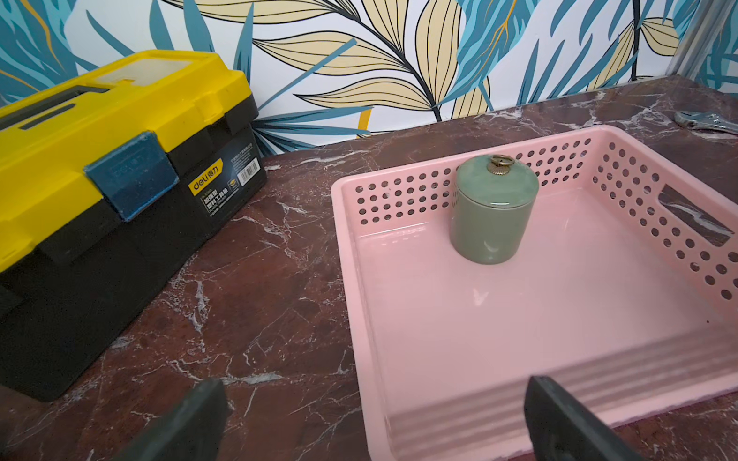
Need depth of point (x=491, y=39) from the camera.
53.6 cm.
I want to know how far point (x=516, y=134) is from point (x=20, y=37).
I'd say 72.0 cm.
Is point (x=596, y=110) nearer the camera than point (x=593, y=356), or is it the reverse?
Point (x=593, y=356) is in front.
What depth would a depth sensor at the camera report for point (x=516, y=134)?
51.9 cm from the camera.
Work out which of point (x=29, y=118) and point (x=20, y=37) is closer to the camera.
It looks like point (x=29, y=118) is nearer.
What's the z-distance of point (x=299, y=414) from the camera?
27.3 cm or so.
